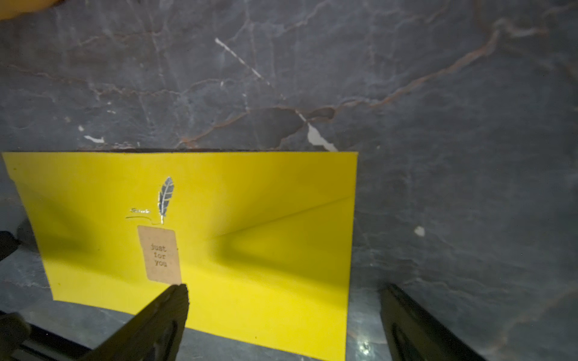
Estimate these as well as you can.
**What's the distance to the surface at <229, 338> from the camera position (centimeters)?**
13.0 centimeters

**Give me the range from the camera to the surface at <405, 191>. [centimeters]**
8.2 centimeters

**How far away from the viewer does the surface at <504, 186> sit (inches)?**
2.9 inches

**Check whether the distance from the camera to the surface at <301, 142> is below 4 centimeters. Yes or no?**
no

